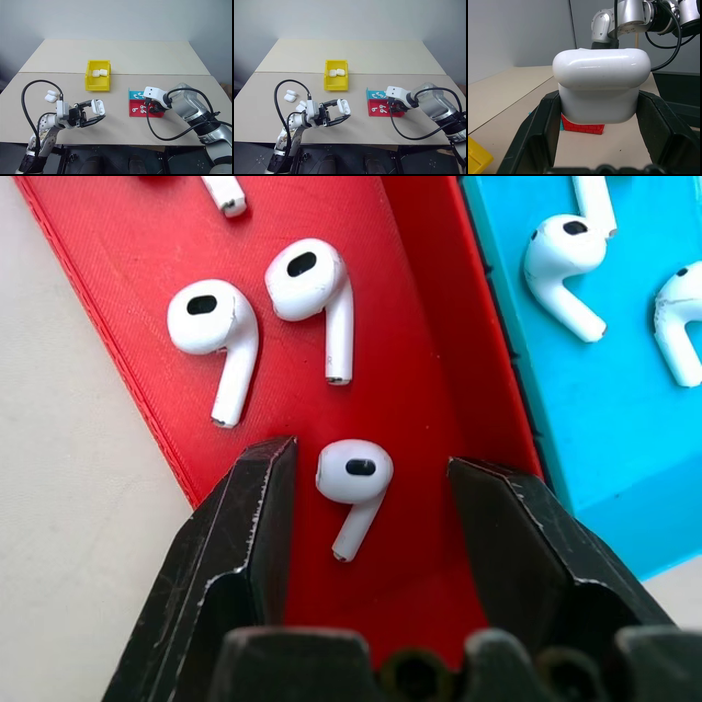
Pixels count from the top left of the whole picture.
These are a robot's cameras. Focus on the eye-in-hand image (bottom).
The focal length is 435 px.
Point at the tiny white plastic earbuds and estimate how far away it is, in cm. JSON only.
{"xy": [353, 488], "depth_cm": 9.9}
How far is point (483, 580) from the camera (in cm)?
9.2
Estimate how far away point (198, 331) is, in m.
0.09
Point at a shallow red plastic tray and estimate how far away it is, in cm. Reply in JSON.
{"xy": [121, 317], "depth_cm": 9.4}
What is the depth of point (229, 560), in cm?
6.0
